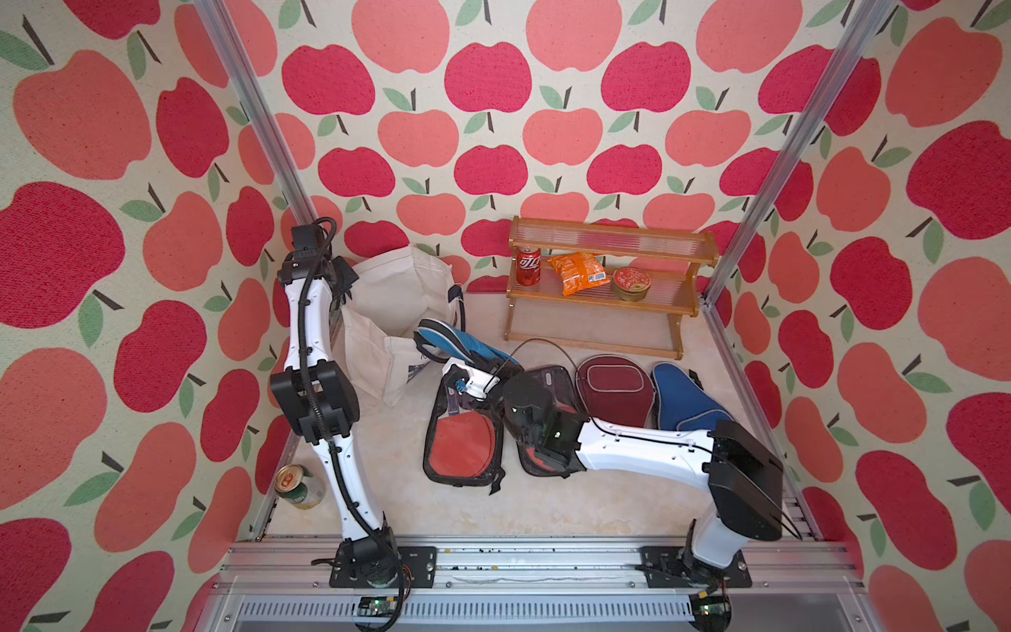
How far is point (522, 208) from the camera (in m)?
1.05
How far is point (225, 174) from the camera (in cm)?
75.1
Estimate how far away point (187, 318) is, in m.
0.66
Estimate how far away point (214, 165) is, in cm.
72.3
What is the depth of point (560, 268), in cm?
103.8
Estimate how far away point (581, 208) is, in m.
1.05
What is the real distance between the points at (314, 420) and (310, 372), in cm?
7.8
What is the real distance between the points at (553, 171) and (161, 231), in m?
0.80
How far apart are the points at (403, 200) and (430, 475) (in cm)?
69.7
